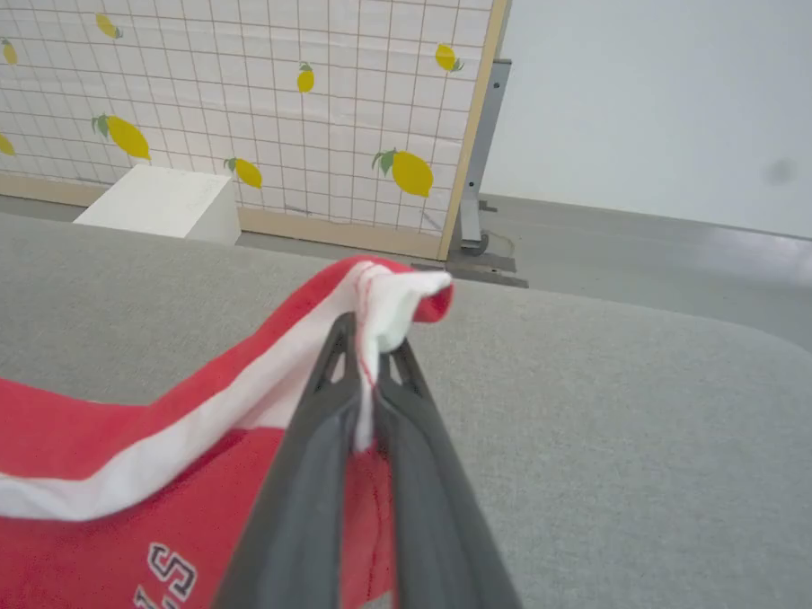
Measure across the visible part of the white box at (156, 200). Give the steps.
Physical size ≈ 25.4 cm
Opposite edges: (104, 193), (236, 211)
Size in the image = √((236 − 104)² + (211 − 193)²) = 133 px
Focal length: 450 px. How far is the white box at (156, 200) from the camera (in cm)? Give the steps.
Depth = focal length × physical size / size in the image = 450 × 25.4 / 133 = 85.9 cm
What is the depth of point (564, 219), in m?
1.011
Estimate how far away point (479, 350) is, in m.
0.332
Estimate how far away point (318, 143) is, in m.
0.824
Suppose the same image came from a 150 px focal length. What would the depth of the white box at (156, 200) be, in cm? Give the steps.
Depth = focal length × physical size / size in the image = 150 × 25.4 / 133 = 28.6 cm
